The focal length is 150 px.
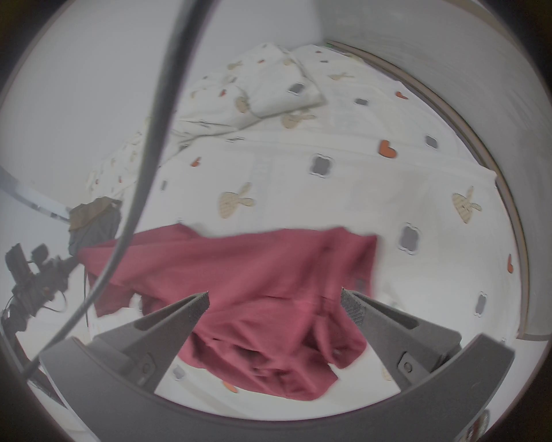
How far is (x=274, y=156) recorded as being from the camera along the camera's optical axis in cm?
29.7

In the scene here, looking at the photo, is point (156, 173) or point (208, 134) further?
point (156, 173)

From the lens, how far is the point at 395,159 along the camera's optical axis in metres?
0.215

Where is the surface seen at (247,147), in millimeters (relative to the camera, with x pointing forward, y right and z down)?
(329, -68, -173)

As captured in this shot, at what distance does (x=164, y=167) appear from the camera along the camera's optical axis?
1.448 feet

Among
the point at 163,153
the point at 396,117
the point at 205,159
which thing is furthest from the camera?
the point at 163,153

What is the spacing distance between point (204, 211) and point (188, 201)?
71mm

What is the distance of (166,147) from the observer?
42.5 cm

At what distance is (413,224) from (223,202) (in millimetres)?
346

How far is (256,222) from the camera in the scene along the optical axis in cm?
26.1

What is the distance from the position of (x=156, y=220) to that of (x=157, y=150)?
11.59 inches

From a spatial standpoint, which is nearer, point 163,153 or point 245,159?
point 245,159

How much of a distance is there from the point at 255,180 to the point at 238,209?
0.223ft

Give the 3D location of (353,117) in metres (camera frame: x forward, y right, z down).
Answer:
(0.273, 0.178, -0.235)

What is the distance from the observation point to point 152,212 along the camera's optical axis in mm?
384

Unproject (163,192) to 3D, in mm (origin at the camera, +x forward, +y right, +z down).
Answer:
(392, -348, -87)

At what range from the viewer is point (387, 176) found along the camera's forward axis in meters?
0.214

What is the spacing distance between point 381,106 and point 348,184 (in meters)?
0.270

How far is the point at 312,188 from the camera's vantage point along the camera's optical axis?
250mm

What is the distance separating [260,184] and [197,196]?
0.164 metres

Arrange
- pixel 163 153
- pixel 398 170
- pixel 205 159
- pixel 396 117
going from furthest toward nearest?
pixel 163 153 > pixel 205 159 > pixel 396 117 > pixel 398 170

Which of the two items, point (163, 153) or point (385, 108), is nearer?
point (385, 108)

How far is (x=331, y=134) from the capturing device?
0.273 metres
